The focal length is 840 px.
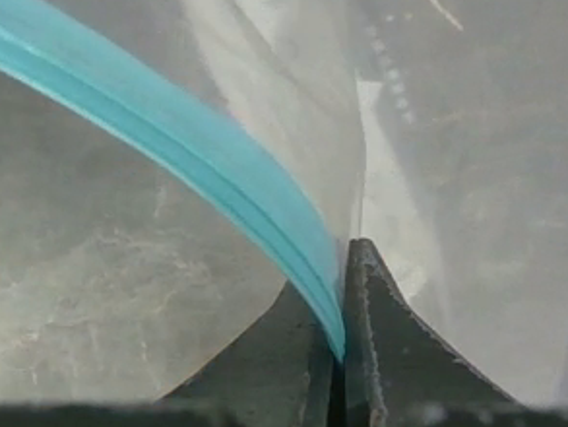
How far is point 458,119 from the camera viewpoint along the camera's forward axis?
1.027 feet

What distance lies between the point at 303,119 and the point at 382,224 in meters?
0.05

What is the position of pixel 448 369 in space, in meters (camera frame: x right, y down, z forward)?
(0.018, 0.016, 0.089)

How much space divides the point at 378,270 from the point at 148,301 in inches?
8.07

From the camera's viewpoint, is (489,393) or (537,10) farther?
(537,10)

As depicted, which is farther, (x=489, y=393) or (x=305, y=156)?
(x=305, y=156)

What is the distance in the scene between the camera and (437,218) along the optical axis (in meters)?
0.32

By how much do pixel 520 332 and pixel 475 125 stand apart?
0.09m

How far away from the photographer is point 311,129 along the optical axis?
1.027ft

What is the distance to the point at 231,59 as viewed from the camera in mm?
307

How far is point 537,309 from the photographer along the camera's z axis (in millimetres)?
331

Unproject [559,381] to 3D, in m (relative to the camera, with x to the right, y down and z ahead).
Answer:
(0.113, 0.068, 0.338)

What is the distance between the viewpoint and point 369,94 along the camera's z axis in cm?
30.9

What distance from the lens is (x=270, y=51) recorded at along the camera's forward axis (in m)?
0.31

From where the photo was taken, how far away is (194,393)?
8.5 centimetres

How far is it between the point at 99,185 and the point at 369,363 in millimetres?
233

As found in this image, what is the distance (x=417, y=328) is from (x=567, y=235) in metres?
0.24

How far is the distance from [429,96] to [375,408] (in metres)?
0.24

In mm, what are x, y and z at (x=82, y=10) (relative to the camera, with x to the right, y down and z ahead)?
(-71, -73, 302)

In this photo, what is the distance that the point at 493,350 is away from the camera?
0.33m
